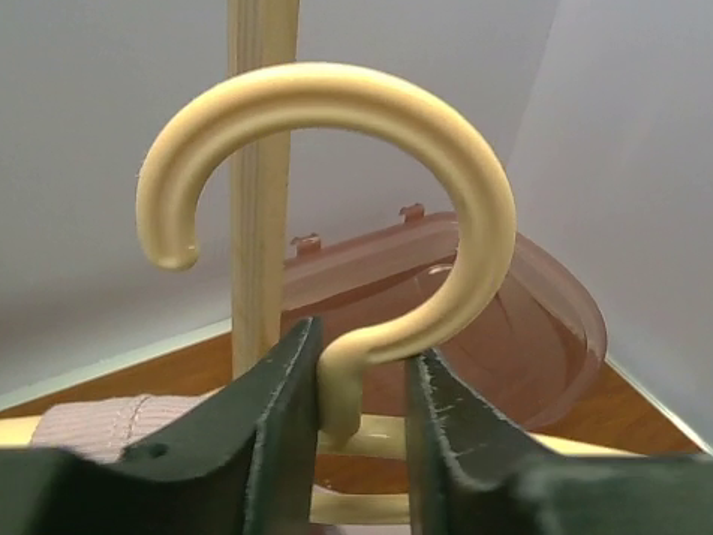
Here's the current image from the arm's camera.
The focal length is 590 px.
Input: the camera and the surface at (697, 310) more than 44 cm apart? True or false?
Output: true
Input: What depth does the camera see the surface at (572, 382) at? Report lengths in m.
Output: about 0.643 m
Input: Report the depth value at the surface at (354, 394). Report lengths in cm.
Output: about 13.1 cm
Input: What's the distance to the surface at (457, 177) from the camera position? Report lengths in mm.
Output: about 109 mm
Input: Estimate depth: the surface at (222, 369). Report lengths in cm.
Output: about 73.7 cm
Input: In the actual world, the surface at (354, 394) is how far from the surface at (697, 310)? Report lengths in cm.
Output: about 76.1 cm
